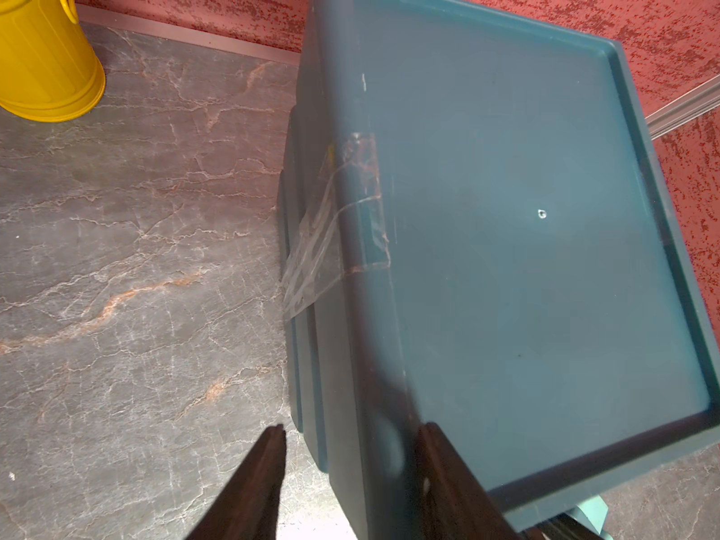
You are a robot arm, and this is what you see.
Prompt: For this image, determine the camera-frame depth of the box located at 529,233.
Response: roughly 13.4 cm

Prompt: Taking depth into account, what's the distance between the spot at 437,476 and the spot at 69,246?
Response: roughly 33.6 cm

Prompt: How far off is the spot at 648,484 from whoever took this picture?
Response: roughly 42.2 cm

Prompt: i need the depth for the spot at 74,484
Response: roughly 22.9 cm

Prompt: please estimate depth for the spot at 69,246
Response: roughly 25.7 cm

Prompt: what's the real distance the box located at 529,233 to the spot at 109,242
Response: roughly 33.1 cm

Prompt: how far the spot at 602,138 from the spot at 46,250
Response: roughly 41.2 cm

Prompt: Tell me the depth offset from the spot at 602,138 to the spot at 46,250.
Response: roughly 8.7 cm

